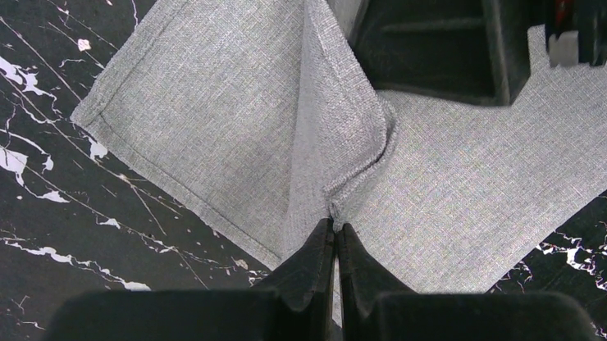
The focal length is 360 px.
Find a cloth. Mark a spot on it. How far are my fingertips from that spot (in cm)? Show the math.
Where the fingertips would meet: at (335, 227), depth ≈ 14.9 cm
Cloth: at (233, 104), depth ≈ 20.1 cm
Ahead = object depth − fingertip depth = 20.1 − 14.9 = 5.2 cm
Right of the fingertips ≈ -5.9 cm
Down from the fingertips ≈ -6.4 cm
Total distance = √(ahead² + right² + down²) = √(5.2² + (-5.9)² + (-6.4)²) = 10.1 cm
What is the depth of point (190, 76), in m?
0.194
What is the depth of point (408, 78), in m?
0.133
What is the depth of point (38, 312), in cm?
23.0
